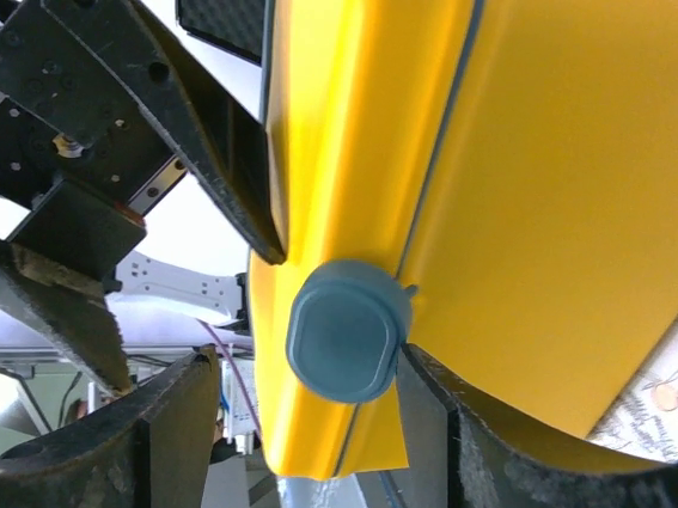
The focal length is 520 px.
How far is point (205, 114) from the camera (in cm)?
21.6
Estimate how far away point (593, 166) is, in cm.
14.3
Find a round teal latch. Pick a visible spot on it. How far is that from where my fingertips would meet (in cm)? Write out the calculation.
Where the fingertips would meet: at (307, 356), depth ~ 14.9 cm
Round teal latch: at (348, 328), depth ~ 14.5 cm
Ahead = object depth - fingertip depth = 14.5 - 14.9 = -0.4 cm
Right of the fingertips ~ 1.2 cm
Down from the fingertips ~ -0.8 cm
Distance = sqrt(ahead**2 + right**2 + down**2) = sqrt((-0.4)**2 + 1.2**2 + (-0.8)**2) = 1.5 cm
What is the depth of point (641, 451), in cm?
21.8
